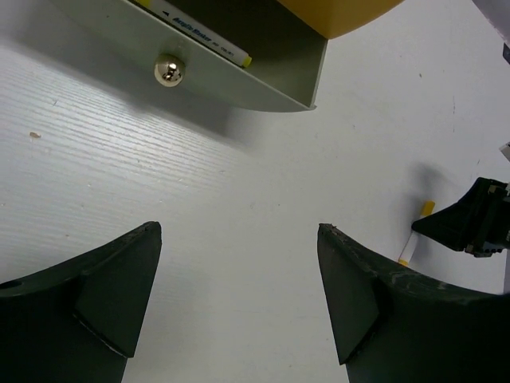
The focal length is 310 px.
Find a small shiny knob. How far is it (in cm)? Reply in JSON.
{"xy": [169, 68], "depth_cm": 22.0}
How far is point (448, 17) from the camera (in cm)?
54.6
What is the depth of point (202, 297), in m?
0.302
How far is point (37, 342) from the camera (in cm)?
6.5
